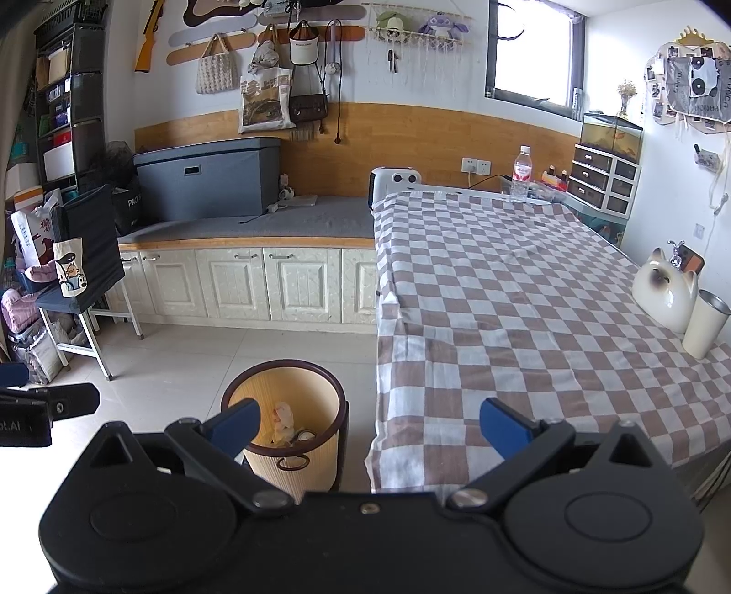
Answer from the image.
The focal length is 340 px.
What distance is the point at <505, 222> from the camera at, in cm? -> 86.4 cm
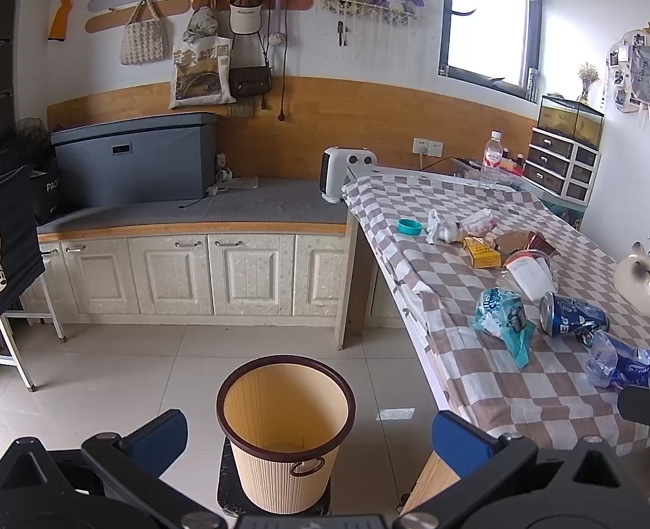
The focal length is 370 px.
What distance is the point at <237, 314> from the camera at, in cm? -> 155.1 cm
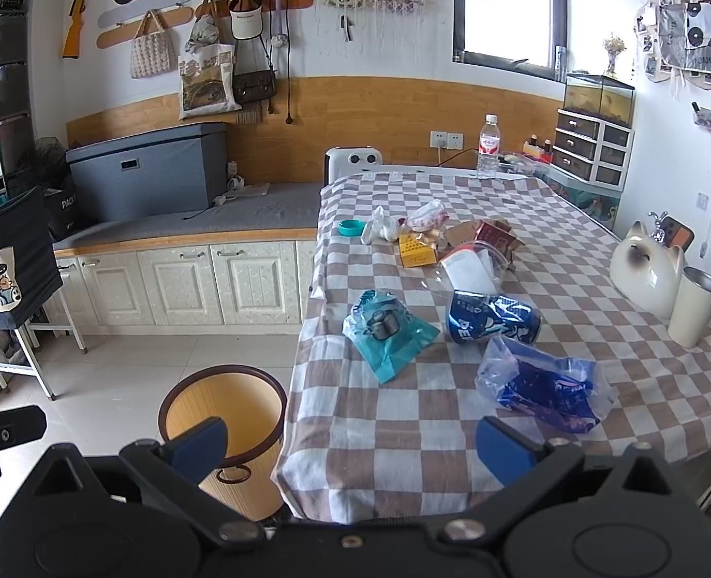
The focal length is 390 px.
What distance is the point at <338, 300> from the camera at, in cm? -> 49.0 cm
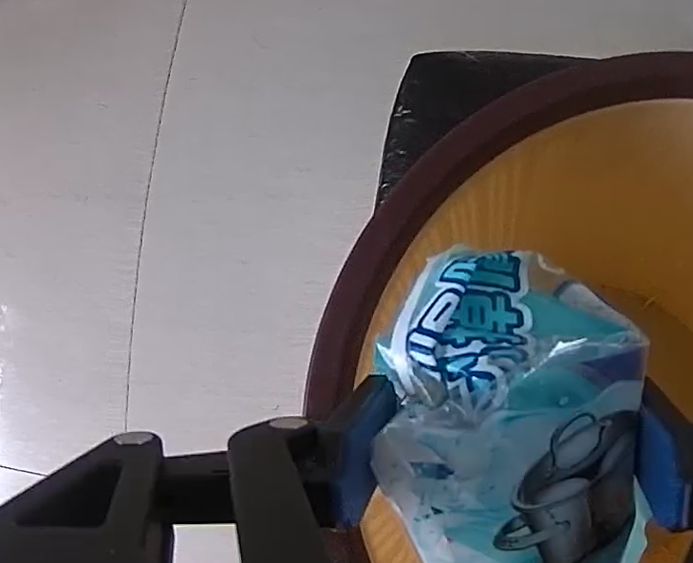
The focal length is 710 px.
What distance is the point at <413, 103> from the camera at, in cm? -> 48.8 cm
